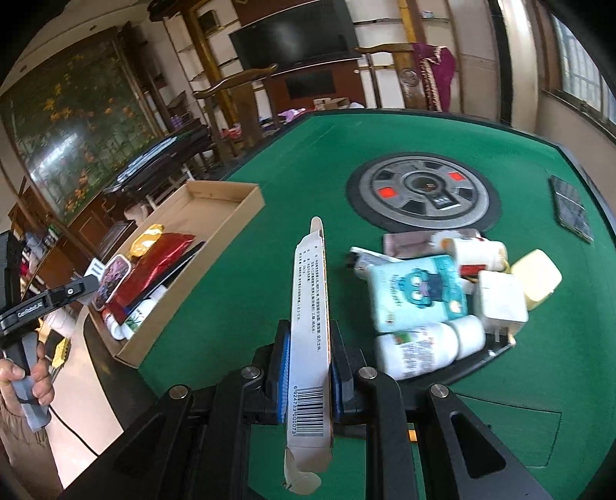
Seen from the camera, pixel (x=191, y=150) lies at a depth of 1.537 meters.
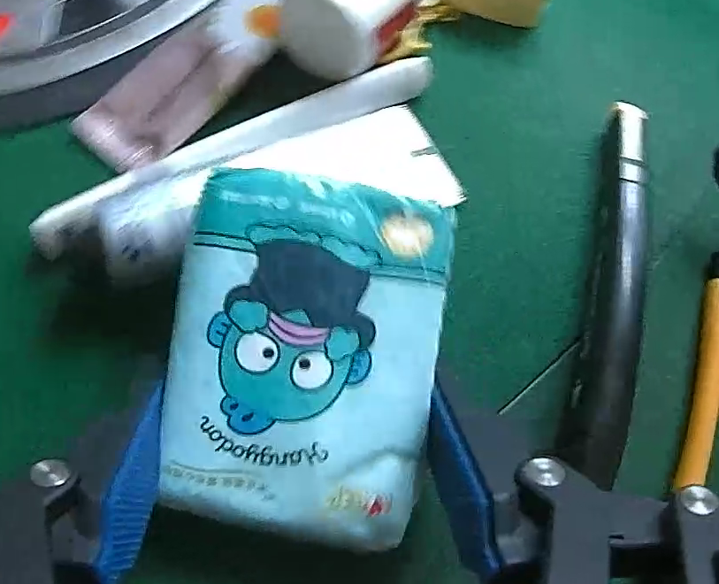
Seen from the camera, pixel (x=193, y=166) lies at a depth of 0.133 meters.
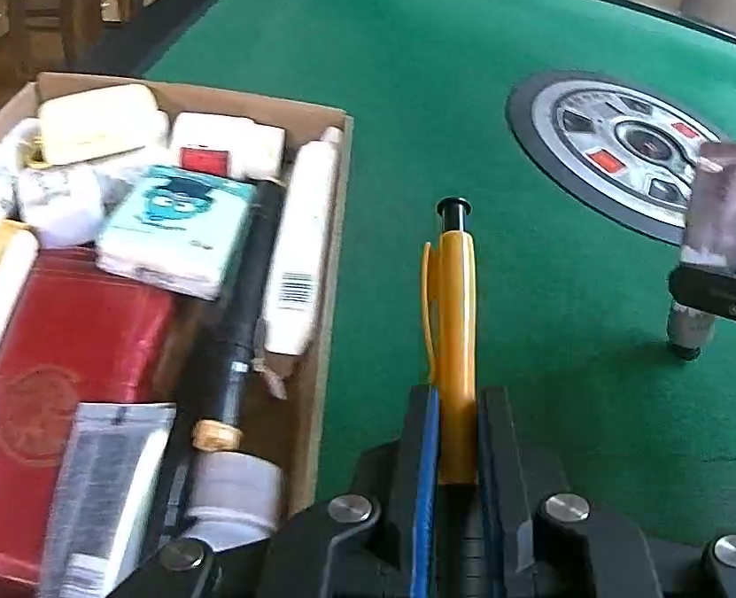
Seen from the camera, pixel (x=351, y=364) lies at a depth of 0.230 meters.
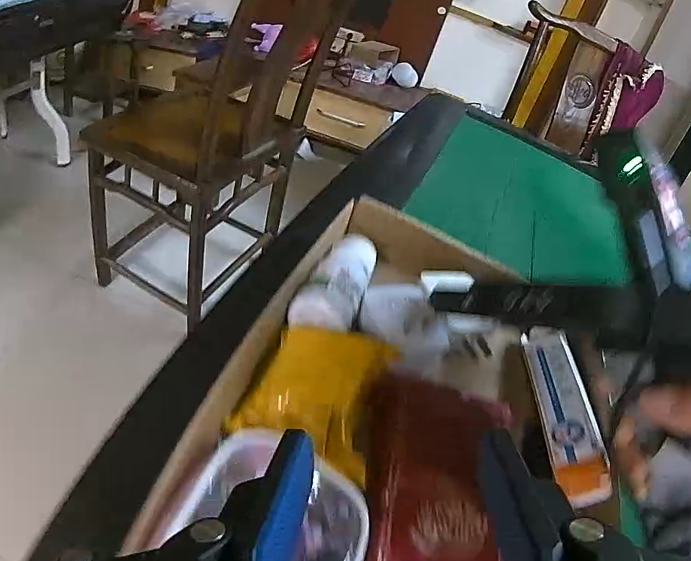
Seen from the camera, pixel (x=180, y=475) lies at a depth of 0.159 meters.
